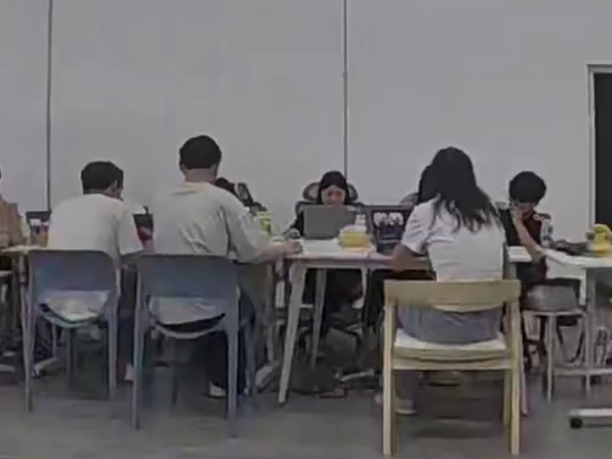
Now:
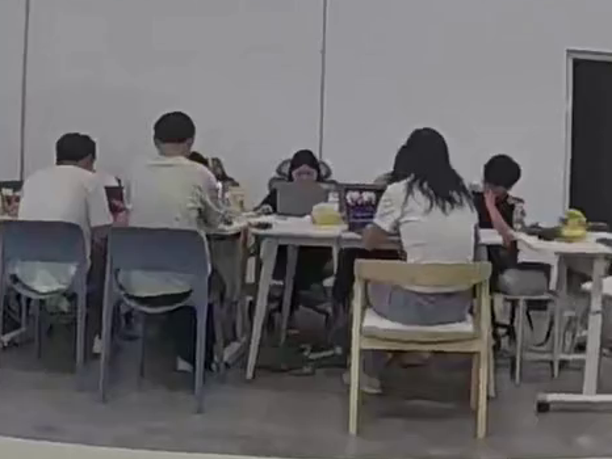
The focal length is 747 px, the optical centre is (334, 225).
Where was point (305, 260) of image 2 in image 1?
[334, 283]
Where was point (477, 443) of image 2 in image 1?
out of view
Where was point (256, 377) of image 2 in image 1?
[289, 400]
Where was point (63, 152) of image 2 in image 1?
[89, 180]
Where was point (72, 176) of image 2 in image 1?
[100, 204]
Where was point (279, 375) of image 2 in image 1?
[312, 398]
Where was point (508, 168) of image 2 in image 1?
[533, 184]
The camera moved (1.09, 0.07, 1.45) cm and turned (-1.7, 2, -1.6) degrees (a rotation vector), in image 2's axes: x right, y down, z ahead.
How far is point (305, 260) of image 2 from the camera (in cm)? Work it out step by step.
Same point in image 1: (334, 283)
Lens distortion: small
Corrected for the turn = (334, 283) rotated by (1.7, -2, 1.6) degrees = (307, 260)
Parallax in x = 307 - 305 = 2 px, too small to triangulate
Depth ≈ 463.0 cm
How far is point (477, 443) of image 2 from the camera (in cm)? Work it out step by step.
Same point in image 1: out of view, so can't triangulate
Depth ≈ 286.3 cm
